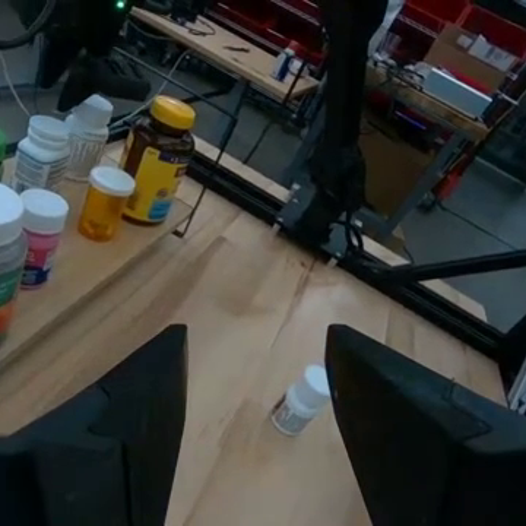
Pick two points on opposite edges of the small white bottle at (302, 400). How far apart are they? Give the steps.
True size ≈ 3.5 cm
Endpoints: (289, 388), (317, 414)
Size in the image = sqrt((317 - 289)^2 + (414 - 388)^2) = 38 px
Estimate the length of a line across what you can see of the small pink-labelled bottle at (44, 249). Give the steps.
True size ≈ 7.9 cm
Endpoints: (44, 190), (44, 282)
Size in the image = 282 - 190 = 92 px
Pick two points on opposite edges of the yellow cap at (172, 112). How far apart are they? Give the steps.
True size ≈ 4.6 cm
Endpoints: (152, 104), (194, 121)
Size in the image = sqrt((194 - 152)^2 + (121 - 104)^2) = 45 px
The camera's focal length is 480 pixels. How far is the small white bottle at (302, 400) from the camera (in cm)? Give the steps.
Depth = focal length * true size / size in the image = 480 * 3.5 / 38 = 44.2 cm
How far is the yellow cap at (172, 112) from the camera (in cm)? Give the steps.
Depth = focal length * true size / size in the image = 480 * 4.6 / 45 = 49.1 cm
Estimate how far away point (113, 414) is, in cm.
6.5
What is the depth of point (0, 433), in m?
0.347
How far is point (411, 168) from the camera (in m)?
2.711
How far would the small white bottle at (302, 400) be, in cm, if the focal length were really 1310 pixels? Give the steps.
Depth = focal length * true size / size in the image = 1310 * 3.5 / 38 = 120.7 cm
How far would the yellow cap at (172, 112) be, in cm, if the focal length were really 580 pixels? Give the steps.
Depth = focal length * true size / size in the image = 580 * 4.6 / 45 = 59.3 cm
